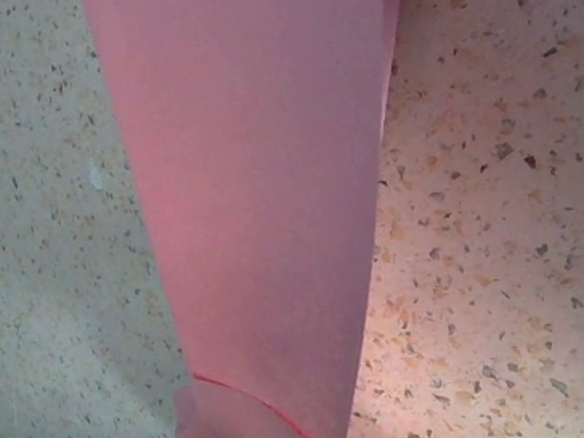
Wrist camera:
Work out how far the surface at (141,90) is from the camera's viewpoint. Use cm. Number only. 19.0
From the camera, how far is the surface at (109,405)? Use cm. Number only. 25.5
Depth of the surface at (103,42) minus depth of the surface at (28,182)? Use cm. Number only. -5.9
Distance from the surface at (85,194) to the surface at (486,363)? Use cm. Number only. 15.6
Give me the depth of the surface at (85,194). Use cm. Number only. 22.8
